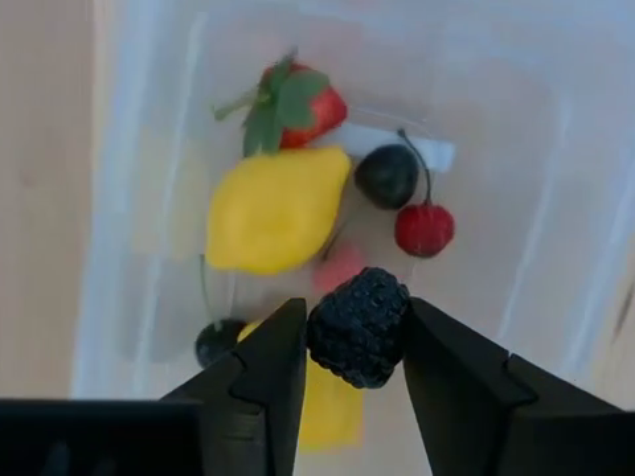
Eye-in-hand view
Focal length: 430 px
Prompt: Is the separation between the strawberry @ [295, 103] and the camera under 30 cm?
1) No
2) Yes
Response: 2)

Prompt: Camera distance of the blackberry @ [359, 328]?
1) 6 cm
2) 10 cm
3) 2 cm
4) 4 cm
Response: 2)

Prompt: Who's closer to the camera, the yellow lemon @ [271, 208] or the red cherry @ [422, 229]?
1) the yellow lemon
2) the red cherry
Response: 1)

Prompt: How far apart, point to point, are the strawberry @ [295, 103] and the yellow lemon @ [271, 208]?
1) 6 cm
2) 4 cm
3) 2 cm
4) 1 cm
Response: 2)

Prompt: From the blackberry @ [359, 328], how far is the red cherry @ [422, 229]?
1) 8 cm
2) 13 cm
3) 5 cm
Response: 1)

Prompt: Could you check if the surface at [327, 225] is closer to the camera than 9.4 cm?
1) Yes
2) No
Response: 2)

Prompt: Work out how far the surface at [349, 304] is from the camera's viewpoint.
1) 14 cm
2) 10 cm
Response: 2)

